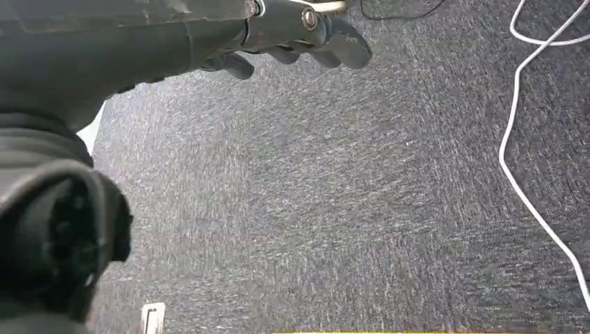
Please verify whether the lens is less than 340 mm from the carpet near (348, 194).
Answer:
Nope.
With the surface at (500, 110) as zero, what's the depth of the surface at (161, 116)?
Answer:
It's 564 mm farther away.
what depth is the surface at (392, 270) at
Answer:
Roughly 539 mm.
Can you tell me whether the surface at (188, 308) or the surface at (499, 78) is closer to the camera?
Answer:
The surface at (499, 78) is nearer the lens.
